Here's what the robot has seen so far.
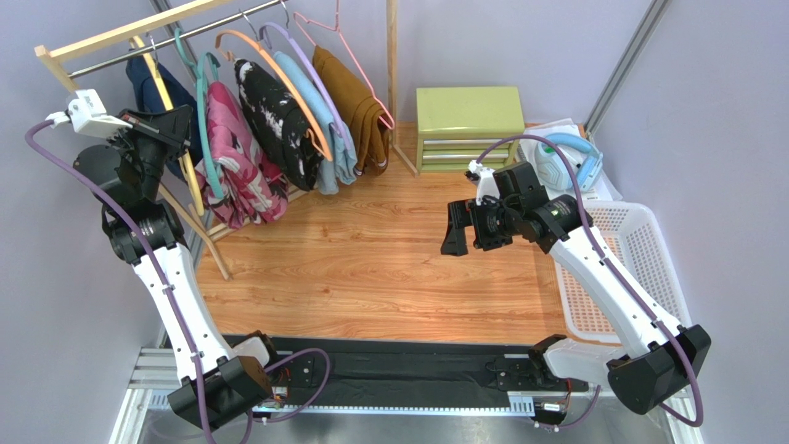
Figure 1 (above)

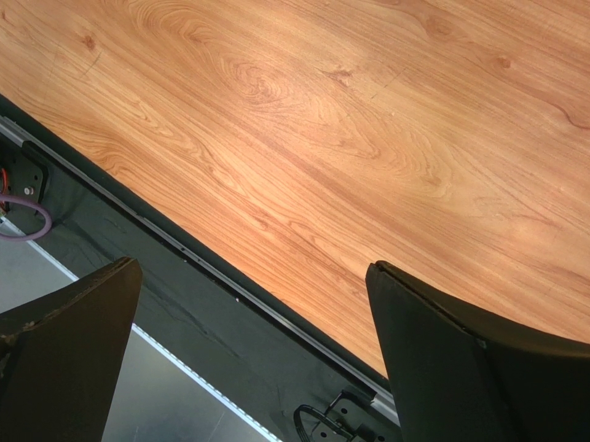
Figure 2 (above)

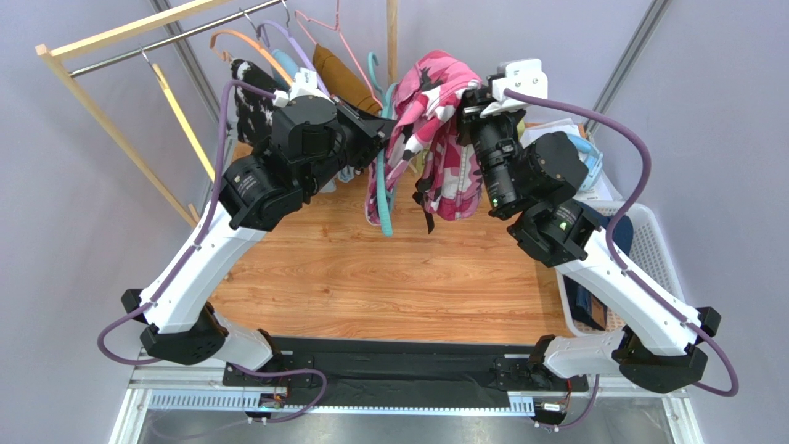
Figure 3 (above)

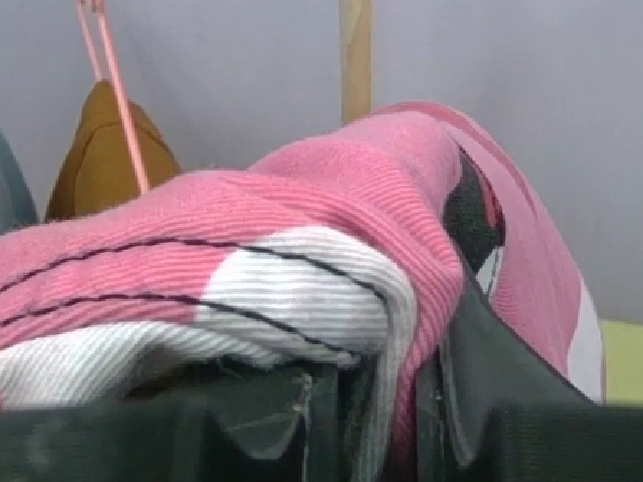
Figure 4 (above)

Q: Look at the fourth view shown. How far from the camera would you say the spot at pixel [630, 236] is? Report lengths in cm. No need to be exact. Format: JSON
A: {"result_cm": 70}
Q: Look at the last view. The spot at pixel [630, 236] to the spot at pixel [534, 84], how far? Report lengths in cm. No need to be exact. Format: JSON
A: {"result_cm": 15}
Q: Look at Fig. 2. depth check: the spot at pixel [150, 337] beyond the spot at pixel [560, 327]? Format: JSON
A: {"result": true}
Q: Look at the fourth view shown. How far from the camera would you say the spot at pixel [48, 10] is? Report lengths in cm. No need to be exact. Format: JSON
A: {"result_cm": 73}
